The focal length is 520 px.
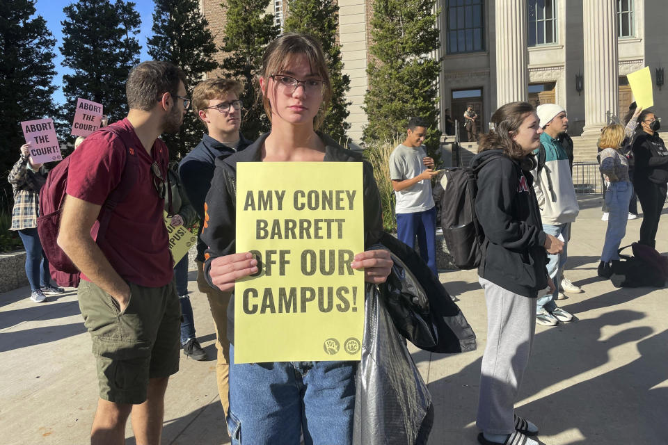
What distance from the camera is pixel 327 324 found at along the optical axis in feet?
5.59

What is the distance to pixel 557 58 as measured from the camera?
103ft

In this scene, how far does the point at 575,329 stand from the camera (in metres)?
5.07

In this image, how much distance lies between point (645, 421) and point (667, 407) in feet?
1.04

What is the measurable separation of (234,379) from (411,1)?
16.2m

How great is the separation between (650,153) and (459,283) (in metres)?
3.30

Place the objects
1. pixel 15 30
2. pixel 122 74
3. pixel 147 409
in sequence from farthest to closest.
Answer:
pixel 122 74, pixel 15 30, pixel 147 409

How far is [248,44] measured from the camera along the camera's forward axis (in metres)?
20.0

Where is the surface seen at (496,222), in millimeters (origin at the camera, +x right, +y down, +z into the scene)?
(899, -2, 2861)

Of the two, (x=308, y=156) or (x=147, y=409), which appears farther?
(x=147, y=409)

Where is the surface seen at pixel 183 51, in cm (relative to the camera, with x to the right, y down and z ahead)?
(-601, -681, 2062)

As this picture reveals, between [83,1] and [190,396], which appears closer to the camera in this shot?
[190,396]

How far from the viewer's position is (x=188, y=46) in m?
20.5

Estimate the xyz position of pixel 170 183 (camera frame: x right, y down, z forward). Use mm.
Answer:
(-882, -212, 2785)

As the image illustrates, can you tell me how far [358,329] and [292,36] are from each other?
1023 millimetres

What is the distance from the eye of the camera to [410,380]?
179 cm

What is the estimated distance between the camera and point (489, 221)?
2.90 metres

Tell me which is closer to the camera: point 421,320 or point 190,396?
point 421,320

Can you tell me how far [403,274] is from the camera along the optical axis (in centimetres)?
183

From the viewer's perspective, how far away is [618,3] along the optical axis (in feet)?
102

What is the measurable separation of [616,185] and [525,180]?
4.71 m

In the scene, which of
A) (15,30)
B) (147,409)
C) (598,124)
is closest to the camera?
(147,409)

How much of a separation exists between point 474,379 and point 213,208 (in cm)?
300
